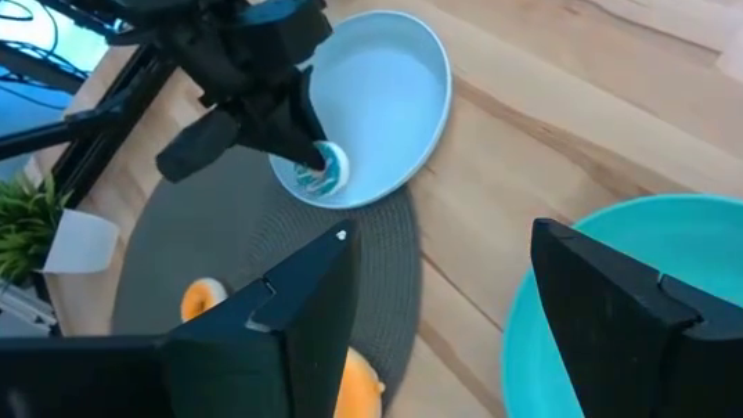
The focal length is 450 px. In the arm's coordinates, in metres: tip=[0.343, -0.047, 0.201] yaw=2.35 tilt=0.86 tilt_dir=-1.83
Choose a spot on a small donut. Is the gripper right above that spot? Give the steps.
Small donut: pixel (204, 294)
Going straight down, the gripper lands at: (600, 296)
Gap right in the picture ≈ -0.331 m
Gap up in the picture ≈ 0.011 m
Picture right, in the arm's axes = (cos(yaw), sin(yaw)) = (cos(2.35), sin(2.35)) = (-0.703, 0.711)
Picture up, in the arm's axes = (-sin(yaw), cos(yaw)) = (-0.711, -0.703)
Move = gap right × picture right + gap up × picture up = -0.331 × (-0.703, 0.711) + 0.011 × (-0.711, -0.703) = (0.225, -0.243) m
New position = tip + move = (0.343, -0.047) + (0.225, -0.243) = (0.568, -0.290) m
Distance to move = √(0.225² + (-0.243)²) = 0.331 m
Lined up (within 0.02 m)? 0.331 ≥ 0.02, so no
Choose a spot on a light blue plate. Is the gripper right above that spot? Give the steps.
Light blue plate: pixel (382, 74)
Going straight down, the gripper lands at: (600, 296)
Gap right in the picture ≈ -0.158 m
Gap up in the picture ≈ 0.198 m
Picture right, in the arm's axes = (cos(yaw), sin(yaw)) = (cos(2.35), sin(2.35)) = (-0.703, 0.711)
Picture up, in the arm's axes = (-sin(yaw), cos(yaw)) = (-0.711, -0.703)
Move = gap right × picture right + gap up × picture up = -0.158 × (-0.703, 0.711) + 0.198 × (-0.711, -0.703) = (-0.030, -0.252) m
New position = tip + move = (0.343, -0.047) + (-0.030, -0.252) = (0.313, -0.299) m
Distance to move = √((-0.030)² + (-0.252)²) = 0.254 m
Lined up (within 0.02 m)? 0.254 ≥ 0.02, so no
